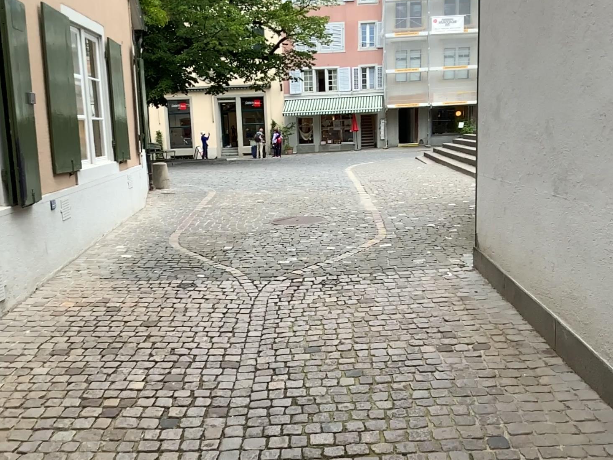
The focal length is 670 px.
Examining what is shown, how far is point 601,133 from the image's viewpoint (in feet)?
9.65

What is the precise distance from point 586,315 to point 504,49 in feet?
6.64

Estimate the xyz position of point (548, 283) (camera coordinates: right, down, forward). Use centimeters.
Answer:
(131, 29, 364)

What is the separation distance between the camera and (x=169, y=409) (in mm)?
3233

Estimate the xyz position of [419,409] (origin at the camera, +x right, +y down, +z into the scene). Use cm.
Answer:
(52, 83, 308)

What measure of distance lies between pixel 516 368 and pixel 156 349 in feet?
6.80

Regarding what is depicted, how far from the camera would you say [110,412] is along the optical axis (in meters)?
3.19

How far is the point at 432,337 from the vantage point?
4.00m

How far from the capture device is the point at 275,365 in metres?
3.73

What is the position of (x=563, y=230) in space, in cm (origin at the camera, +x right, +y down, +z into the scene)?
(129, 0, 339)

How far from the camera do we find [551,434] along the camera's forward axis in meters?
2.79

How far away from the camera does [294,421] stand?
3.05 meters

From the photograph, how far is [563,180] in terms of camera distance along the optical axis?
3362 millimetres

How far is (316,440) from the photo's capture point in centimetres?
287
